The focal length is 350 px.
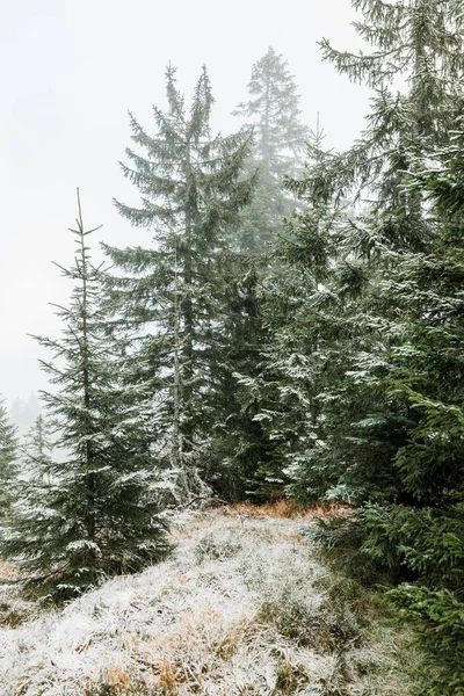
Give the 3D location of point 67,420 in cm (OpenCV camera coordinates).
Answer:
(-302, 133, 645)

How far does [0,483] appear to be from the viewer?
18.4 ft

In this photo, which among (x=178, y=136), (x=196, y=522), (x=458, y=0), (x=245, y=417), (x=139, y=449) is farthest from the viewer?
(x=178, y=136)

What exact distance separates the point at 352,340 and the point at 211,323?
8.60 meters

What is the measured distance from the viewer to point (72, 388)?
6.46 metres

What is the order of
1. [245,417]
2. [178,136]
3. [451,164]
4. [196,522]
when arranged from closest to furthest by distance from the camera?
1. [451,164]
2. [196,522]
3. [245,417]
4. [178,136]

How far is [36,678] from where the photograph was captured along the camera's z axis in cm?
328

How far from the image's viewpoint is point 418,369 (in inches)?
134

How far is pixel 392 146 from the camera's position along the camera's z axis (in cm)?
671

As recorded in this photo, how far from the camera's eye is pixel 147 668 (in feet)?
10.6

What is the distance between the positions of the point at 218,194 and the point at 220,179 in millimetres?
589

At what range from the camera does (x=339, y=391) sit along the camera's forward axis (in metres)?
5.88

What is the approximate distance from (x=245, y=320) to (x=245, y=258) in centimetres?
268

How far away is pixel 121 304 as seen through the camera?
44.4 feet

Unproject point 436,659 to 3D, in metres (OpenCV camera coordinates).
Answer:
(1.45, 2.20, 2.48)

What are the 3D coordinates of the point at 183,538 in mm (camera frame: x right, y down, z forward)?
(-1051, 4167, 7656)

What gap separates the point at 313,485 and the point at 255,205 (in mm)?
16749

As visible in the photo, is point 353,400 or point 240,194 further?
point 240,194

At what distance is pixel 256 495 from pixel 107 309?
857 centimetres

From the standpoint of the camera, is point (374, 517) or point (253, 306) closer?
point (374, 517)

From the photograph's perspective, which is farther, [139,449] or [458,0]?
[139,449]

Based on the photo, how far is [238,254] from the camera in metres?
14.3

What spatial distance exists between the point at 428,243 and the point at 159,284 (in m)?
9.75
